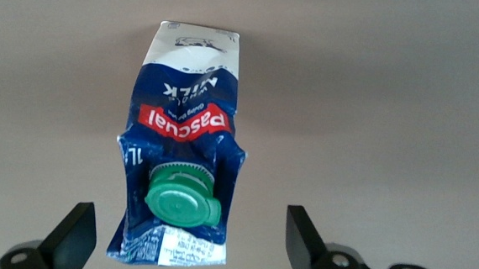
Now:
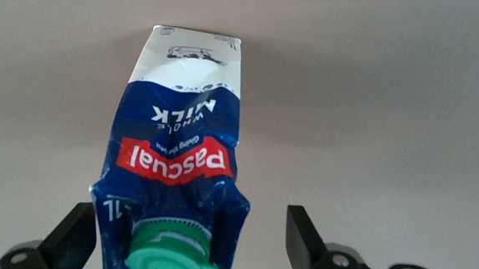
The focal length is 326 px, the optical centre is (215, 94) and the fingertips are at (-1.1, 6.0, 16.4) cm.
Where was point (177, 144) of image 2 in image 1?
[185, 111]
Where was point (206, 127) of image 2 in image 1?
[209, 96]
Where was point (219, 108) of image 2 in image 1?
[220, 84]
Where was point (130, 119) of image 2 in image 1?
[146, 92]
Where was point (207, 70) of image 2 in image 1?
[210, 55]
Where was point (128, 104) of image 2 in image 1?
[143, 81]
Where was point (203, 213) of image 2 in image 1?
[208, 160]
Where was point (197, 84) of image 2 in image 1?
[201, 67]
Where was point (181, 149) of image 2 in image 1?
[188, 115]
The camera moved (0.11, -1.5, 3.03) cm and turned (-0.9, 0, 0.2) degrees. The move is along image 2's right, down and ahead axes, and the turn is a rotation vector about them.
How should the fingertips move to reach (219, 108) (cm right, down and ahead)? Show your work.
Same point in image 1: (220, 84)
Lens distortion: small
Without the rotation = (220, 84) rotated by (0.9, 0, -0.2) degrees = (220, 79)
Parallax in y = 79 - 108 = -29 px
Pixels from centre = 79 - 94 = -15 px
Depth = (focal length · move down - pixels from centre · move ahead) / parallax = (326 · (-1.5) - (-15) · 3.03) / (-29) = (-489 - (-45.45)) / (-29) = -443.55 / (-29) = 15.3 cm
Right of the camera = (x - centre x) · depth / focal length = (219 - 215) · 15.3 / 326 = 0.2 cm
Down from the camera = (y - centre y) · depth / focal length = (108 - 94) · 15.3 / 326 = 0.7 cm
Offset = (right, down, depth) - fingertips = (0.2, 0.7, 15.3) - (-1.1, 6.0, 16.4) = (1.3, -5.3, -1.1) cm
Between the fingers? no
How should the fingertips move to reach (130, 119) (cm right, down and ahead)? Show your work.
Same point in image 1: (146, 92)
Lens distortion: small
Without the rotation = (146, 92) rotated by (0.9, 0, -0.2) degrees = (146, 87)
Parallax in y = 87 - 119 = -32 px
Pixels from centre = 87 - 94 = -7 px
Depth = (focal length · move down - pixels from centre · move ahead) / parallax = (326 · (-1.5) - (-7) · 3.03) / (-32) = (-489 - (-21.21)) / (-32) = -467.79 / (-32) = 14.6 cm
Right of the camera = (x - centre x) · depth / focal length = (130 - 215) · 14.6 / 326 = -3.8 cm
Down from the camera = (y - centre y) · depth / focal length = (119 - 94) · 14.6 / 326 = 1.1 cm
Offset = (right, down, depth) - fingertips = (-3.8, 1.1, 14.6) - (-1.1, 6.0, 16.4) = (-2.7, -4.9, -1.8) cm
Between the fingers? no
